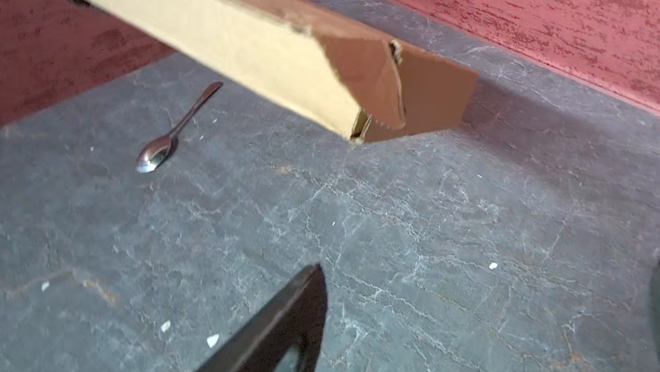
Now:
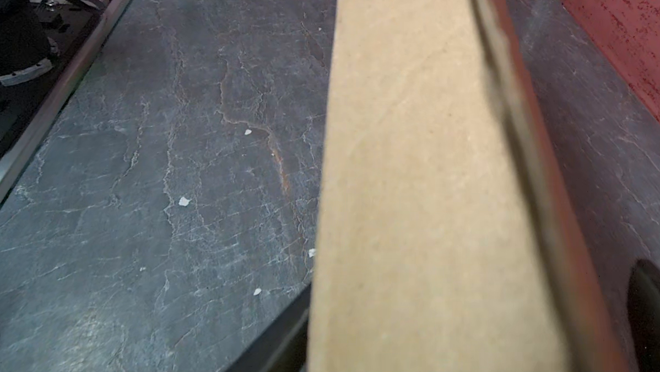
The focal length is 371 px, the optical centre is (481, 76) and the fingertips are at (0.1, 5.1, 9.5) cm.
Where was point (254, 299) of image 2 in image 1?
out of view
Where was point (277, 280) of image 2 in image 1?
[137, 370]
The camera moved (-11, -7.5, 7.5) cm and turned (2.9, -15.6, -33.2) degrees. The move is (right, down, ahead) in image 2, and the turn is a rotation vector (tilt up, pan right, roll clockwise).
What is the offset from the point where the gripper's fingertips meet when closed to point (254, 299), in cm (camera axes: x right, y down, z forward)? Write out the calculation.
Match in image 1: out of view, so can't triangulate
Depth ≈ 27.6 cm
Right of the camera ≈ -17.0 cm
Down from the camera ≈ 15.5 cm
Offset = (right, down, depth) − fingertips = (-17.0, 15.5, 27.6) − (0.1, 5.1, 9.5) = (-17.1, 10.4, 18.1) cm
Between the fingers? no
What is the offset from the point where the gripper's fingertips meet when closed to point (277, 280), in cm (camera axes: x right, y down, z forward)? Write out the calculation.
Match in image 1: (137, 370)
Lens distortion: small
Without the rotation = (137, 370) rotated by (-2.9, 15.6, 33.2) degrees = (199, 164)
Disparity in y = 164 − 280 = -116 px
Pixels from centre = 164 − 76 = 88 px
Depth = (focal length × move down − pixels from centre × move ahead) ÷ disparity = (371 × (-7.5) − 88 × 7.5) ÷ (-116) = (-2782.5 − 660) ÷ (-116) = -3442.5 ÷ (-116) = 29.7 cm
Right of the camera ≈ -16.3 cm
Down from the camera ≈ 15.3 cm
Offset = (right, down, depth) − fingertips = (-16.3, 15.3, 29.7) − (0.1, 5.1, 9.5) = (-16.4, 10.2, 20.2) cm
Between the fingers? no
